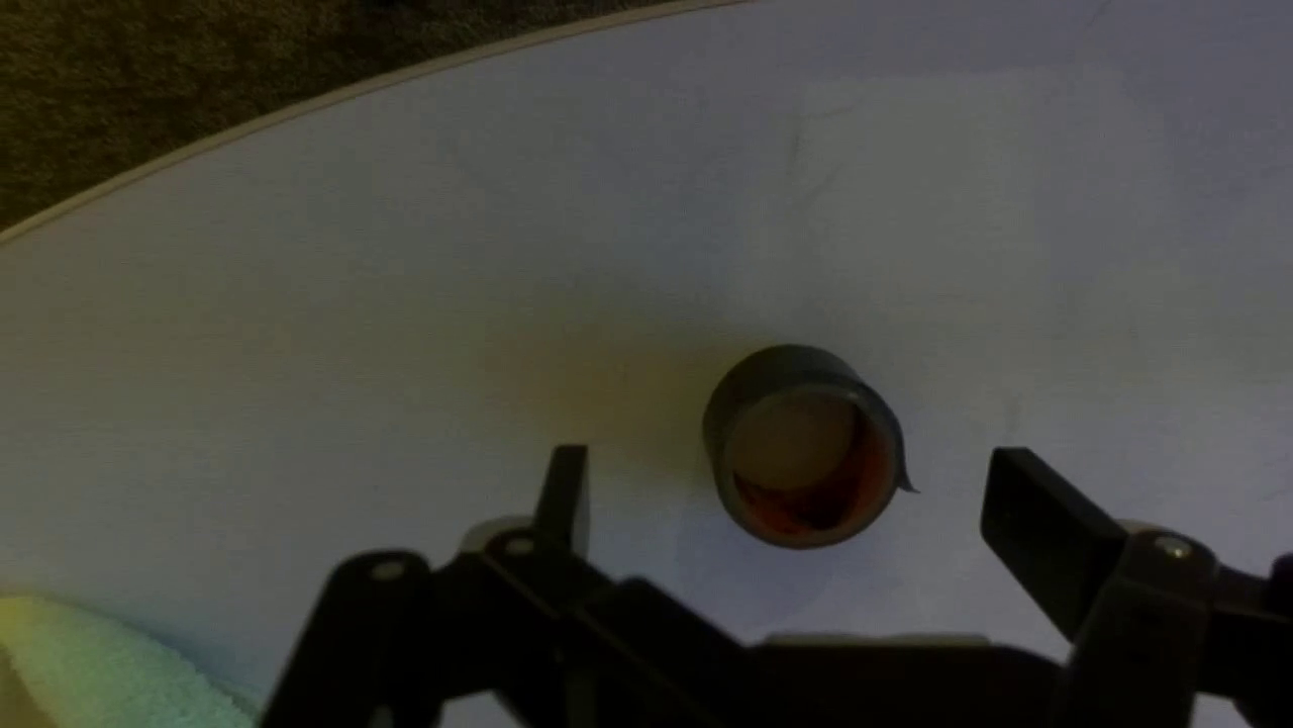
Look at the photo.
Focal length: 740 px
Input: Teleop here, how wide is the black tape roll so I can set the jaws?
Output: About 1.9 inches, judging by the image.
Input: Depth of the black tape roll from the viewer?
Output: Depth: 8.2 inches.
